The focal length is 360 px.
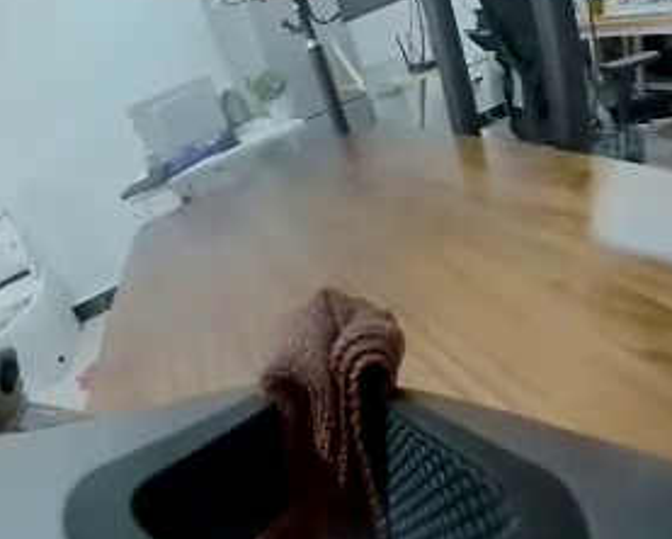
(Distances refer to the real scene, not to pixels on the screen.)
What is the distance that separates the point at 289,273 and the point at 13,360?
0.868ft

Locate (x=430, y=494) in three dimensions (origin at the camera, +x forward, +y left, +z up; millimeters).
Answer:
(78, -21, -52)

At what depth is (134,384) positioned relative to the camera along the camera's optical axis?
30.2 cm

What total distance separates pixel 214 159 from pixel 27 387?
5.143ft

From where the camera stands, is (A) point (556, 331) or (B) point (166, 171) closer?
(A) point (556, 331)

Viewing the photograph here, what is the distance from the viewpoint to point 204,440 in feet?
0.242

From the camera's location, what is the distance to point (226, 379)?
27.7 cm

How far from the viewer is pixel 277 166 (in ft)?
2.548

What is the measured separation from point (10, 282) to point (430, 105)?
2.699m

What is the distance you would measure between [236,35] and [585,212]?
71.49 inches

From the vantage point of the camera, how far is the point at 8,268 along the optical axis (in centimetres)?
170.9

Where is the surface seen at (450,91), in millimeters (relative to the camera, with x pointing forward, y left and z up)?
(545, -192, 292)

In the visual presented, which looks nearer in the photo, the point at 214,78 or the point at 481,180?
the point at 481,180

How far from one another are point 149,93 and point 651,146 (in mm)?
2925

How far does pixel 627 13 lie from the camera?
1.325 metres

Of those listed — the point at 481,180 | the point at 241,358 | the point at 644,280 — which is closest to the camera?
the point at 644,280

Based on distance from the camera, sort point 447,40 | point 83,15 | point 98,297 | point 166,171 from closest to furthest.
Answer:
1. point 447,40
2. point 166,171
3. point 83,15
4. point 98,297

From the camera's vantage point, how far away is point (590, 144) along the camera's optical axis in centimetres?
40.2

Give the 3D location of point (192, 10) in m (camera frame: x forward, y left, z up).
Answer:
(1.719, 0.846, 1.483)

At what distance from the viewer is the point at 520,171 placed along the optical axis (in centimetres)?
39.8

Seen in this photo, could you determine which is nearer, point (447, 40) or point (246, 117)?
point (447, 40)

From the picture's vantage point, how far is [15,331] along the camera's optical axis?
57.37 inches

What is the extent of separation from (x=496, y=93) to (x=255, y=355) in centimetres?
320.3
